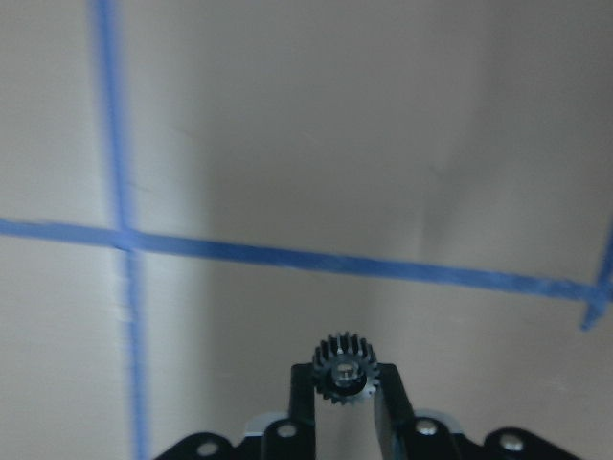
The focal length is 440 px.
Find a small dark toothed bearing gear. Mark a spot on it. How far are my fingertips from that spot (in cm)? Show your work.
Where the fingertips would meet: at (343, 391), depth ≈ 16.0 cm
Small dark toothed bearing gear: at (346, 373), depth ≈ 15.0 cm
Ahead = object depth - fingertip depth = 15.0 - 16.0 = -1.0 cm
Right of the fingertips ≈ 0.0 cm
Down from the fingertips ≈ -1.0 cm
Total distance = √(ahead² + right² + down²) = √((-1.0)² + 0.0² + (-1.0)²) = 1.4 cm
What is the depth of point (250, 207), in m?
0.248
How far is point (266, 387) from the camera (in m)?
0.286
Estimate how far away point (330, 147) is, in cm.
23.7
